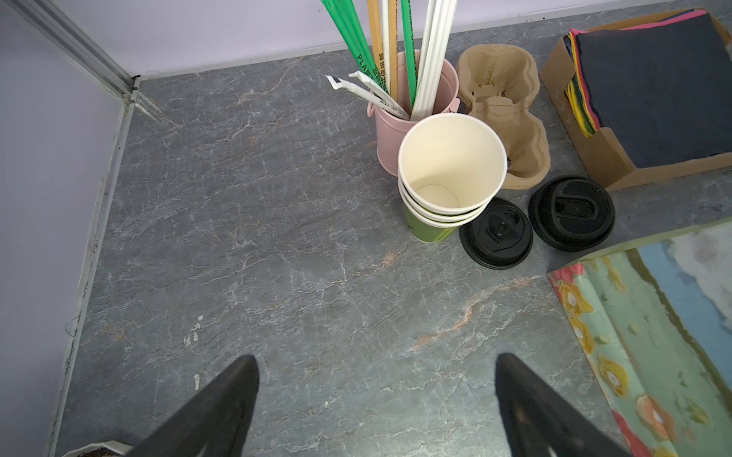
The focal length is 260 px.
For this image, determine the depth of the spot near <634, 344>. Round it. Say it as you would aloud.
Twenty-three centimetres.
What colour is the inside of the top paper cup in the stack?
The inside of the top paper cup is white.
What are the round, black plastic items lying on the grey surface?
Cup lids
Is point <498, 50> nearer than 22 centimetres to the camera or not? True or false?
False.
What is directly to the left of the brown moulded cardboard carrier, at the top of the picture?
It is a small bucket holding straws and other thin sticks.
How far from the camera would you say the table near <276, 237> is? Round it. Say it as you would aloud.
Thirty-six centimetres.
